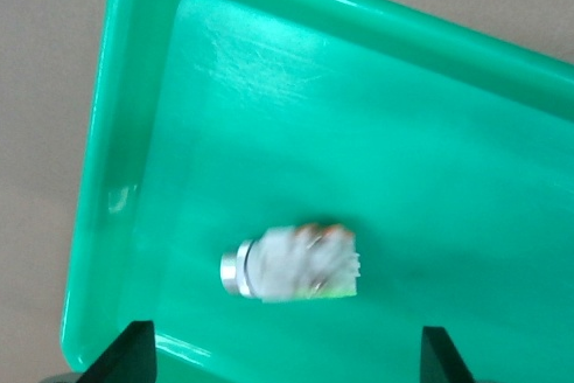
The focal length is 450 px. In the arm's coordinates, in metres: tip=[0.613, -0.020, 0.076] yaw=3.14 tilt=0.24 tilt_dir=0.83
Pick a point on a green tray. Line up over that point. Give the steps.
Green tray: at (506, 182)
Spot straight below the gripper: (315, 277)
Gap right in the picture ≈ 0.089 m
Gap up in the picture ≈ 0.045 m
Picture right, in the arm's axes = (cos(yaw), sin(yaw)) = (cos(3.14), sin(3.14)) = (-1.000, 0.002)
Picture up, in the arm's axes = (-sin(yaw), cos(yaw)) = (-0.002, -1.000)
Move = gap right × picture right + gap up × picture up = 0.089 × (-1.000, 0.002) + 0.045 × (-0.002, -1.000) = (-0.089, -0.045) m
Target = tip + move = (0.613, -0.020) + (-0.089, -0.045) = (0.524, -0.065) m
Length of the move = √((-0.089)² + (-0.045)²) = 0.100 m
Lined up before the move (within 0.02 m)? 0.100 ≥ 0.02, so no
